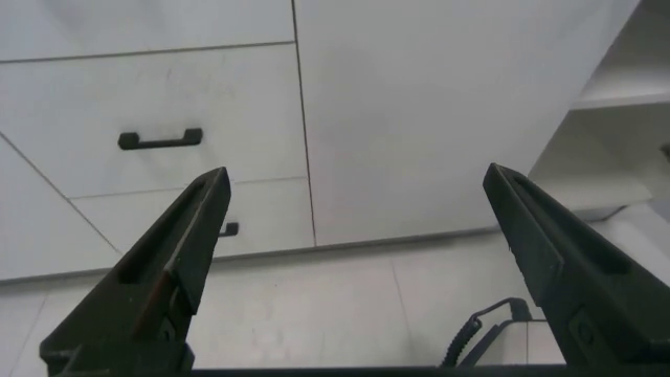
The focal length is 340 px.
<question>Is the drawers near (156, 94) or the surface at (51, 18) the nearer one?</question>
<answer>The surface at (51, 18)</answer>
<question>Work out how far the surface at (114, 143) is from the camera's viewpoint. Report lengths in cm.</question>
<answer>~44.4 cm</answer>
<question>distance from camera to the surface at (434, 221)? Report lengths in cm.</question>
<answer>~69.3 cm</answer>
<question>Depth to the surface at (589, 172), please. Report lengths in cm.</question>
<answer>~82.3 cm</answer>
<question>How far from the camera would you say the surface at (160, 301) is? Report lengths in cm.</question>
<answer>~8.0 cm</answer>
